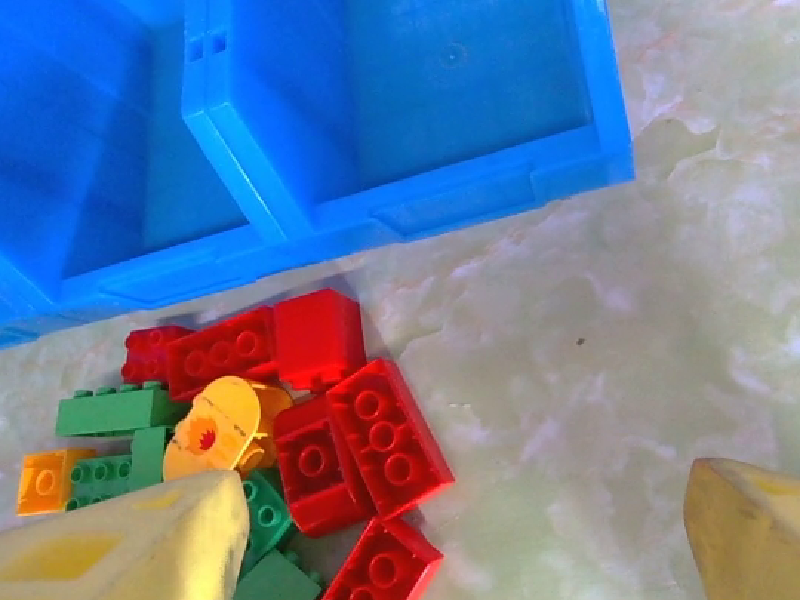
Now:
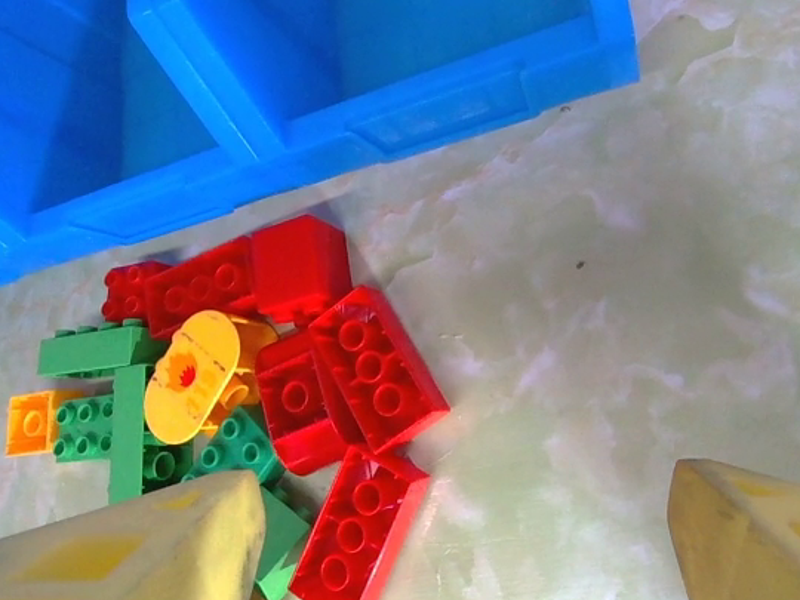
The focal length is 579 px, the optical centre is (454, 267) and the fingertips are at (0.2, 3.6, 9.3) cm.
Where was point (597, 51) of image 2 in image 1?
[599, 157]
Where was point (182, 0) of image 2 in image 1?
[232, 103]
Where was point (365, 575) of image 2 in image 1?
out of view
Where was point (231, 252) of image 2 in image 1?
[252, 320]
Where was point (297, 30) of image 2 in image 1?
[325, 124]
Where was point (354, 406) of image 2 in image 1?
[367, 473]
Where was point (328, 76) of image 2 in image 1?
[348, 162]
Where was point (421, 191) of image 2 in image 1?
[432, 268]
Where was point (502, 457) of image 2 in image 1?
[507, 522]
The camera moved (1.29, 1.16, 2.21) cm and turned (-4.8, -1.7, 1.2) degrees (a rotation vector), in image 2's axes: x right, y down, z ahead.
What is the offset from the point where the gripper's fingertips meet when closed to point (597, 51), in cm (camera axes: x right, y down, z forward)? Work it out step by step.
Same point in image 1: (599, 157)
Lens distortion: small
Corrected for the turn = (599, 157) rotated by (4.8, 1.7, -1.2) degrees = (618, 101)
Parallax in y = 101 - 51 = 50 px
Pixels from centre = 101 - 267 = -166 px
Depth = (focal length × move down - pixels from centre × move ahead) / parallax = (579 × 1.16 - (-166) × 2.21) / 50 = (671.64 - (-366.86)) / 50 = 1038.5 / 50 = 20.8 cm
Right of the camera = (x - centre x) × depth / focal length = (597 - 454) × 20.8 / 579 = 5.1 cm
Down from the camera = (y - centre y) × depth / focal length = (51 - 267) × 20.8 / 579 = -7.8 cm
Offset = (right, down, depth) - fingertips = (5.1, -7.8, 20.8) - (0.2, 3.6, 9.3) = (4.9, -11.4, 11.5) cm
Between the fingers? no
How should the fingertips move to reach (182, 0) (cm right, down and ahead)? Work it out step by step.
Same point in image 1: (232, 103)
Lens distortion: small
Corrected for the turn = (232, 103) rotated by (4.8, 1.7, -1.2) degrees = (242, 56)
Parallax in x = 242 - 182 = 60 px
Pixels from centre = 242 - 454 = -212 px
Depth = (focal length × move right - pixels from centre × move ahead) / parallax = (579 × 1.29 - (-212) × 2.21) / 60 = (746.91 - (-468.52)) / 60 = 1215.43 / 60 = 20.3 cm
Right of the camera ≈ -9.7 cm
Down from the camera ≈ -9.5 cm
Offset = (right, down, depth) - fingertips = (-9.7, -9.5, 20.3) - (0.2, 3.6, 9.3) = (-9.9, -13.1, 11.0) cm
Between the fingers? no
